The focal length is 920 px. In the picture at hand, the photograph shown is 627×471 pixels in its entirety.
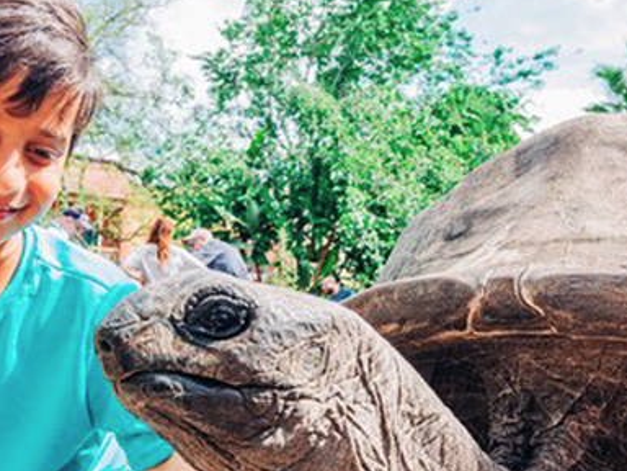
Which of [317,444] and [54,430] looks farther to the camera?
[54,430]

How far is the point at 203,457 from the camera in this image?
3.70 feet

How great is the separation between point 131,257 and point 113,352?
681 cm

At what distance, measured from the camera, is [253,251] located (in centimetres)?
1197

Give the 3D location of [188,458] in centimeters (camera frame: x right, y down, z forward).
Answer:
(-16, 28, 115)

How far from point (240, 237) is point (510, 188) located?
10.1 m

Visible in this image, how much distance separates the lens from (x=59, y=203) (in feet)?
40.2

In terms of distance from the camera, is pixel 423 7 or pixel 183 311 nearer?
pixel 183 311

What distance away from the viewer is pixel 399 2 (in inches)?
528

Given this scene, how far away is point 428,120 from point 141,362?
39.7ft

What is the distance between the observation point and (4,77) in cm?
153

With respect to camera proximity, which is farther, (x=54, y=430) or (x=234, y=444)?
(x=54, y=430)

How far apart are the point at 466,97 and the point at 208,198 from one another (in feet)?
14.6

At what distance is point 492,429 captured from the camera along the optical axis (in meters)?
1.62

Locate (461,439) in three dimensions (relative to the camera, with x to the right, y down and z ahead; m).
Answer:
(0.21, 0.29, 1.31)

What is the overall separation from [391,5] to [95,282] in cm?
1216

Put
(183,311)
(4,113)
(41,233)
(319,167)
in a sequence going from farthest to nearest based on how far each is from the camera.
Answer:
(319,167) > (41,233) > (4,113) > (183,311)

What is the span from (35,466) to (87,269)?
0.39 meters

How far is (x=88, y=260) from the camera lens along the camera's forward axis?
1821 mm

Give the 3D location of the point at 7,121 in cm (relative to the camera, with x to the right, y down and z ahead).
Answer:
(-52, -19, 155)

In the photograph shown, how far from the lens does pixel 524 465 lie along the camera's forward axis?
155 centimetres

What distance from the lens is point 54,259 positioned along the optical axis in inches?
69.6

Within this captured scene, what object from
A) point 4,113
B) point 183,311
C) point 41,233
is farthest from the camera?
point 41,233
